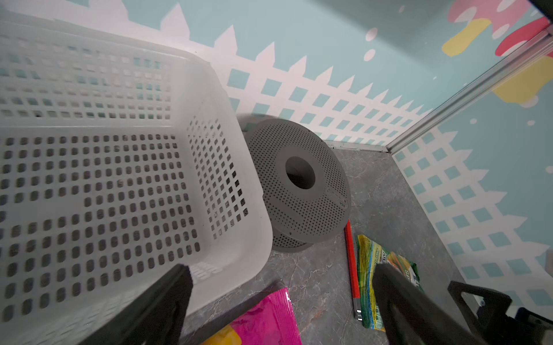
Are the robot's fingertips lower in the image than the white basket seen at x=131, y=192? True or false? true
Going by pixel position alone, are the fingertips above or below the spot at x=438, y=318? above
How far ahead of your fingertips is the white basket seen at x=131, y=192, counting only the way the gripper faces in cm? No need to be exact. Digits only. 14
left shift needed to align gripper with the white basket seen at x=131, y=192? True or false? true
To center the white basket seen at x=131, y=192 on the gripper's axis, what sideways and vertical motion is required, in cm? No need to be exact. left: 18; down: 5
